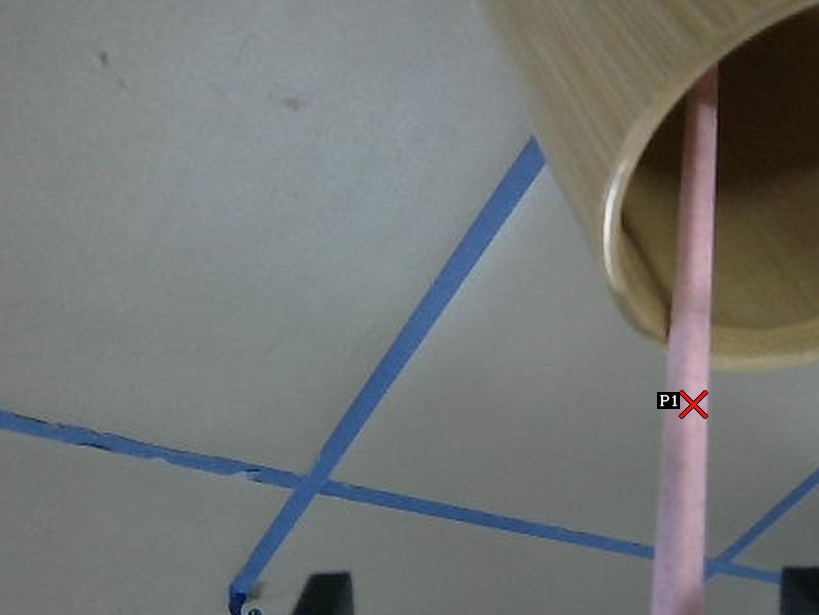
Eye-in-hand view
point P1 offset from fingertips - Right 2.0 cm; up 4.2 cm; back 1.6 cm
